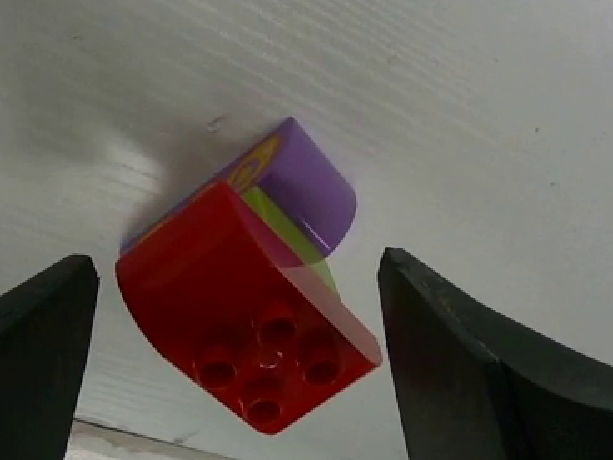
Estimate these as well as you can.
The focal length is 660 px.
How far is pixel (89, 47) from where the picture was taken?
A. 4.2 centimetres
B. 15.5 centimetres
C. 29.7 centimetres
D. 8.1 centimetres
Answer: B
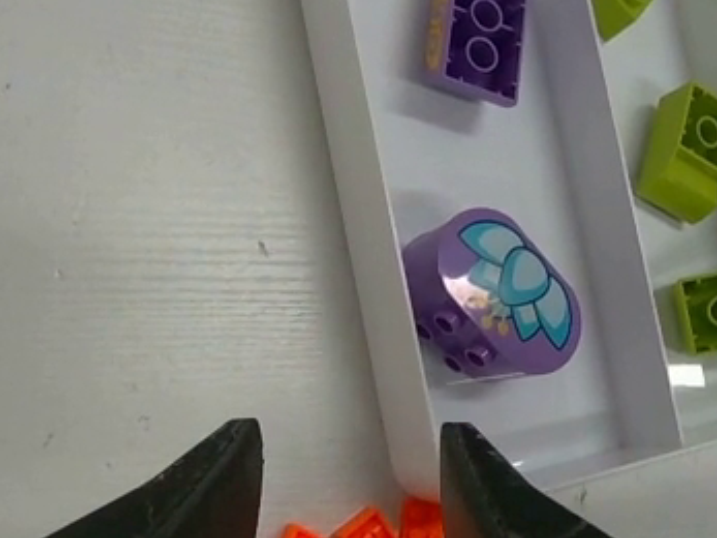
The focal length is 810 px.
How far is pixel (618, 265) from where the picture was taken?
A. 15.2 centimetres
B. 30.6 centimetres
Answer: B
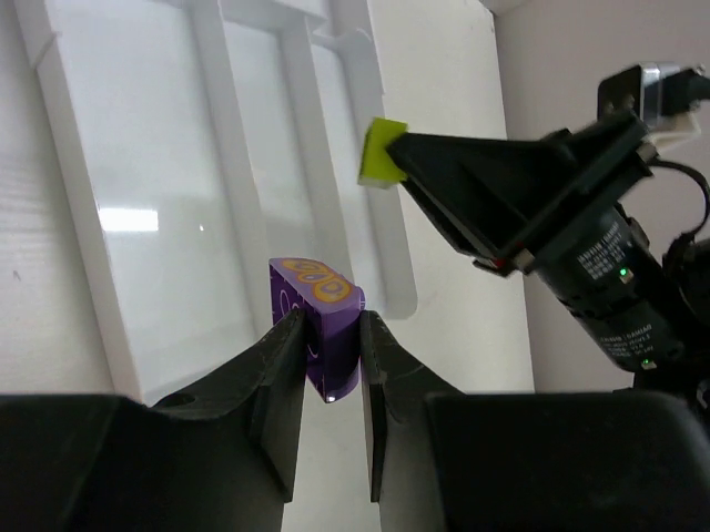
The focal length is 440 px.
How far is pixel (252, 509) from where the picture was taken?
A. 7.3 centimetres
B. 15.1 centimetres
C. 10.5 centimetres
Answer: A
